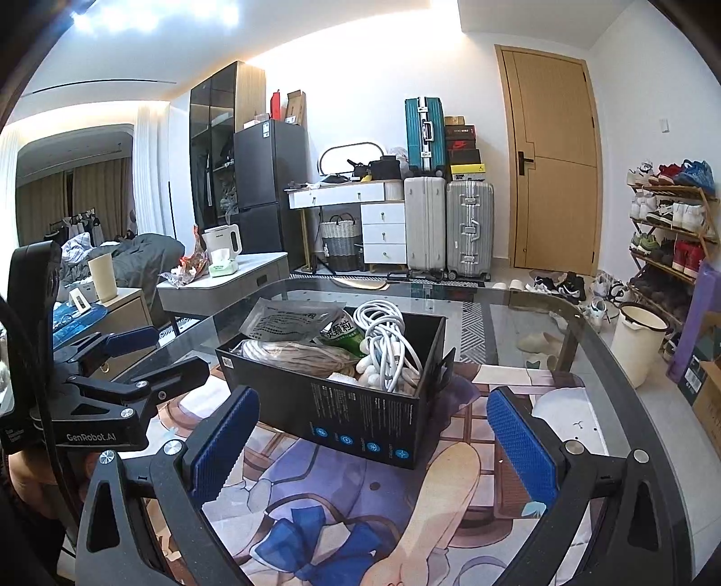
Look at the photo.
- Estimate the distance between the camera and the spot at (536, 251). Round it. Write numbers in words.
- Two hundred seventeen centimetres.
- distance from camera to the spot at (338, 275)? Round it. Write numbers in words.
- Two hundred twenty-six centimetres.
- How far back is the spot at (286, 215) relative to the spot at (537, 430), as seen by the camera? Round it. Write numbers in words.
- Two hundred twenty-two centimetres.
